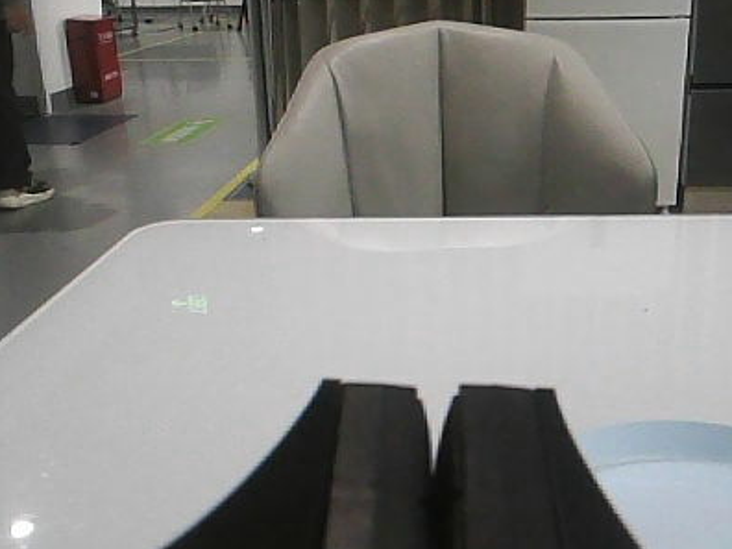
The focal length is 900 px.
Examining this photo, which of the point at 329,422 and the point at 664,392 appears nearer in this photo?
the point at 329,422

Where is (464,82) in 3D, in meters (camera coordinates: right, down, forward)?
(0.129, -0.251, 1.169)

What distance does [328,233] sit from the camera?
2.903ft

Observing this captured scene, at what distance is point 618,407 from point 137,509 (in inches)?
10.80

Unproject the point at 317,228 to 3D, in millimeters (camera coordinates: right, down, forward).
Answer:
(-48, -46, 906)

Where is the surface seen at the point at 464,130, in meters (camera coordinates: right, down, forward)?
(0.129, -0.189, 1.172)

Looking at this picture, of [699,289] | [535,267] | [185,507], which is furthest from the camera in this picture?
[535,267]

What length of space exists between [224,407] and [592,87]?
74.2 cm

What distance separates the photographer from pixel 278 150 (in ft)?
3.571

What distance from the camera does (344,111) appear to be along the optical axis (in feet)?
3.753

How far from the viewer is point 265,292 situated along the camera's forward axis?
746 mm

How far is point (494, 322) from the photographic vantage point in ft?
2.179

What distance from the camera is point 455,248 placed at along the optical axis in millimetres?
825

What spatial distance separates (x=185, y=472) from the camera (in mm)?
500

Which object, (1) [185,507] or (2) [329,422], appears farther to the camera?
(1) [185,507]

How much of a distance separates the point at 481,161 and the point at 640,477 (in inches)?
29.34

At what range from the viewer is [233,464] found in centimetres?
50.2

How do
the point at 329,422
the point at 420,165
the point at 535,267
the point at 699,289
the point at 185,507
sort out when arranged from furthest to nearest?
the point at 420,165, the point at 535,267, the point at 699,289, the point at 185,507, the point at 329,422

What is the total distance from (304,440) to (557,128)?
3.503 feet

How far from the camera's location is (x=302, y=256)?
32.46 inches

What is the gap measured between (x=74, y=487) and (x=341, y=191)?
0.688 metres

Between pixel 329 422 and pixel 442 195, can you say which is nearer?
pixel 329 422

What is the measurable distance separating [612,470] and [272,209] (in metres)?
0.668
